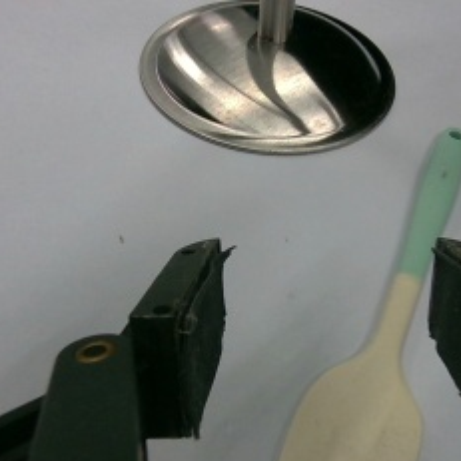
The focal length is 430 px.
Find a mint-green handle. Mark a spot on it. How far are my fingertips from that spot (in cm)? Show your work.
Where the fingertips would meet: pixel (329, 268), depth ≈ 11.4 cm
Mint-green handle: pixel (444, 170), depth ≈ 21.2 cm
Forward = object depth - fingertip depth = 21.2 - 11.4 = 9.8 cm
Right of the fingertips ≈ 6.5 cm
Down from the fingertips ≈ -4.2 cm
Distance = √(forward² + right² + down²) = √(9.8² + 6.5² + (-4.2)²) = 12.5 cm
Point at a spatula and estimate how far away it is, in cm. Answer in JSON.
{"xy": [356, 426], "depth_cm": 13.7}
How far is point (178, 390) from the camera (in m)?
0.070
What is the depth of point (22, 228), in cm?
16.4
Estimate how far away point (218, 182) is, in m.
0.192
